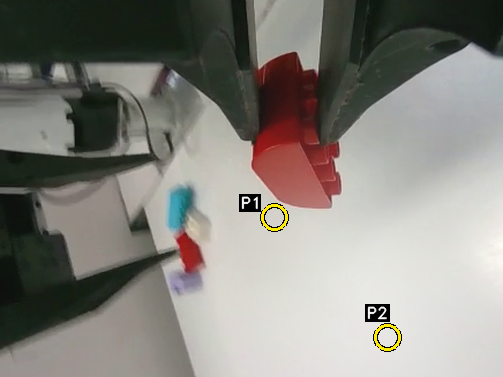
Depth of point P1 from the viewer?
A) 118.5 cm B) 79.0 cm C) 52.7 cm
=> C
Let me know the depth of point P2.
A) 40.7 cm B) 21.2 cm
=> A
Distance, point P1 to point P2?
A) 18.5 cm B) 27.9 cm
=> A
